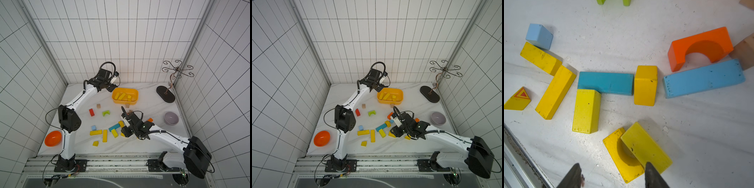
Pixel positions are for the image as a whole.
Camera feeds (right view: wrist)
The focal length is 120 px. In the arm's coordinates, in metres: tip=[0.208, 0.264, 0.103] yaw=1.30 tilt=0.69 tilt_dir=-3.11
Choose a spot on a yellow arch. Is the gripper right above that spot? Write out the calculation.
Yellow arch: pixel (617, 153)
Spot straight below the gripper: (624, 152)
Error right in the image ≈ -0.008 m
Error up in the image ≈ -0.001 m
Image right, in the arm's axes = (cos(yaw), sin(yaw)) = (cos(1.30), sin(1.30)) = (0.267, 0.964)
Image up, in the arm's axes = (-sin(yaw), cos(yaw)) = (-0.964, 0.267)
Move = error right * image right + error up * image up = -0.008 * (0.267, 0.964) + (-0.001) * (-0.964, 0.267) = (-0.001, -0.008) m
Goal = tip + move = (0.208, 0.264) + (-0.001, -0.008) = (0.207, 0.256) m
Length of the move = sqrt((-0.001)^2 + (-0.008)^2) = 0.008 m
Lined up (within 0.02 m)? 0.008 < 0.02, so yes
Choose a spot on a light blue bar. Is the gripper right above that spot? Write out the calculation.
Light blue bar: pixel (704, 78)
Spot straight below the gripper: (624, 152)
Error right in the image ≈ 0.103 m
Error up in the image ≈ 0.089 m
Image right, in the arm's axes = (cos(yaw), sin(yaw)) = (cos(1.30), sin(1.30)) = (0.267, 0.964)
Image up, in the arm's axes = (-sin(yaw), cos(yaw)) = (-0.964, 0.267)
Move = error right * image right + error up * image up = 0.103 * (0.267, 0.964) + 0.089 * (-0.964, 0.267) = (-0.058, 0.123) m
Goal = tip + move = (0.208, 0.264) + (-0.058, 0.123) = (0.150, 0.387) m
Length of the move = sqrt((-0.058)^2 + 0.123^2) = 0.136 m
Lined up (within 0.02 m)? 0.136 >= 0.02, so no
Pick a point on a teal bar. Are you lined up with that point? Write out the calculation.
Teal bar: pixel (606, 82)
Spot straight below the gripper: (624, 152)
Error right in the image ≈ -0.028 m
Error up in the image ≈ 0.093 m
Image right, in the arm's axes = (cos(yaw), sin(yaw)) = (cos(1.30), sin(1.30)) = (0.267, 0.964)
Image up, in the arm's axes = (-sin(yaw), cos(yaw)) = (-0.964, 0.267)
Move = error right * image right + error up * image up = -0.028 * (0.267, 0.964) + 0.093 * (-0.964, 0.267) = (-0.097, -0.002) m
Goal = tip + move = (0.208, 0.264) + (-0.097, -0.002) = (0.111, 0.262) m
Length of the move = sqrt((-0.097)^2 + (-0.002)^2) = 0.097 m
Lined up (within 0.02 m)? 0.097 >= 0.02, so no
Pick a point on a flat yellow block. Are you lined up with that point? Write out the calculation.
Flat yellow block: pixel (647, 146)
Spot straight below the gripper: (624, 152)
Error right in the image ≈ 0.030 m
Error up in the image ≈ 0.009 m
Image right, in the arm's axes = (cos(yaw), sin(yaw)) = (cos(1.30), sin(1.30)) = (0.267, 0.964)
Image up, in the arm's axes = (-sin(yaw), cos(yaw)) = (-0.964, 0.267)
Move = error right * image right + error up * image up = 0.030 * (0.267, 0.964) + 0.009 * (-0.964, 0.267) = (-0.001, 0.031) m
Goal = tip + move = (0.208, 0.264) + (-0.001, 0.031) = (0.207, 0.295) m
Length of the move = sqrt((-0.001)^2 + 0.031^2) = 0.031 m
Lined up (within 0.02 m)? 0.031 >= 0.02, so no
